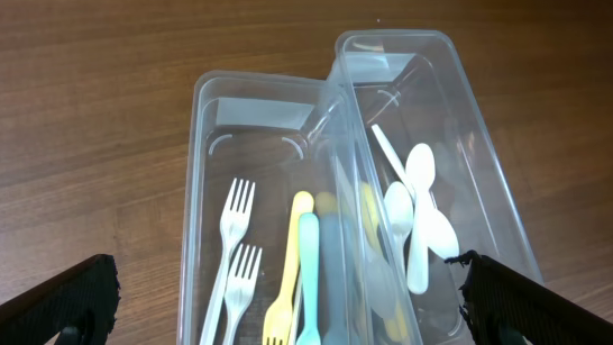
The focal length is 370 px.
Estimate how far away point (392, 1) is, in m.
0.52
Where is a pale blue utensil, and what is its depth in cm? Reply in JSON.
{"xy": [309, 228], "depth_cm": 35.5}
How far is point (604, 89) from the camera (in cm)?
56.7
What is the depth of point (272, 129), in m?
0.39
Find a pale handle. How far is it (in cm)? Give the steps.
Location: (301, 208)
Opposite edges: (284, 297), (305, 193)
Size in the image = sqrt((305 - 284)**2 + (297 - 193)**2) = 106 px
Physical size ~ 10.1 cm
Depth = focal length * physical size / size in the image = 370 * 10.1 / 106 = 35.3 cm
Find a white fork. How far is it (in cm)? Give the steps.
Location: (241, 278)
Opposite edges: (226, 292), (252, 298)
Size in the image = sqrt((252 - 226)**2 + (298 - 292)**2) = 27 px
Physical size ~ 2.5 cm
Depth = focal length * physical size / size in the image = 370 * 2.5 / 27 = 34.3 cm
